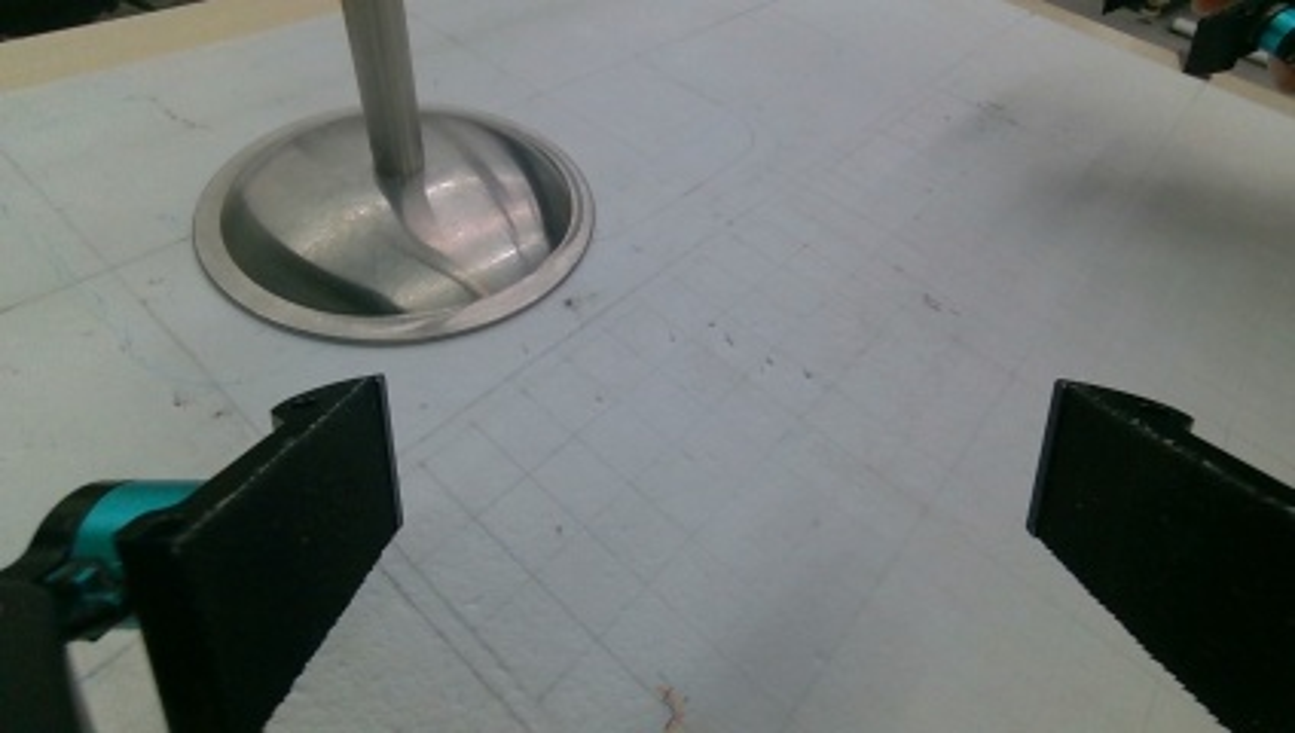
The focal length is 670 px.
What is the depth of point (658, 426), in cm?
21.3
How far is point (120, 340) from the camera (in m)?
0.206
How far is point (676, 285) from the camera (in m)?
0.257
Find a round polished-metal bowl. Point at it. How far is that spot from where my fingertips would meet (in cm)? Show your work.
Where the fingertips would meet: pixel (704, 410), depth: about 11.4 cm
Round polished-metal bowl: pixel (361, 255), depth: about 23.6 cm
Forward = object depth - fingertip depth = 23.6 - 11.4 = 12.2 cm
Right of the fingertips: about -11.2 cm
Down from the fingertips: about -4.7 cm
Distance = sqrt(forward^2 + right^2 + down^2) = sqrt(12.2^2 + (-11.2)^2 + (-4.7)^2) = 17.2 cm
